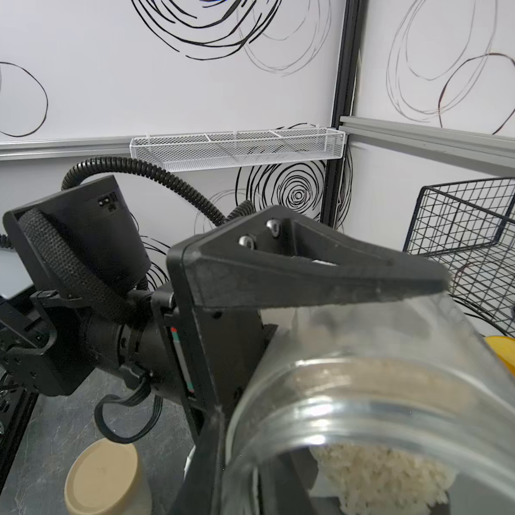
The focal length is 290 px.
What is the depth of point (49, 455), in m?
0.459
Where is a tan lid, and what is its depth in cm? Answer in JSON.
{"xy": [104, 478], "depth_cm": 33.1}
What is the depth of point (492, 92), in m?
0.401
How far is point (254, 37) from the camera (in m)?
0.587
